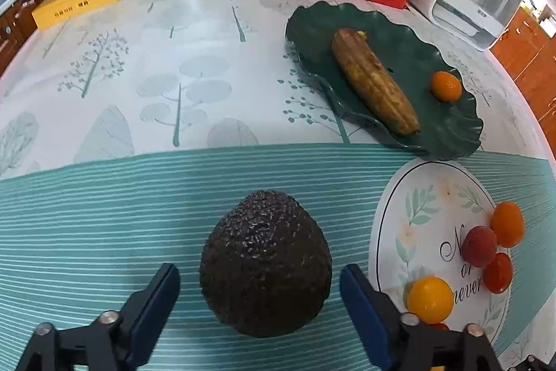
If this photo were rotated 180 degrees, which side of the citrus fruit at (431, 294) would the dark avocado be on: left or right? right
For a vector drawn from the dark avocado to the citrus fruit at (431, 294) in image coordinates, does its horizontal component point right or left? right
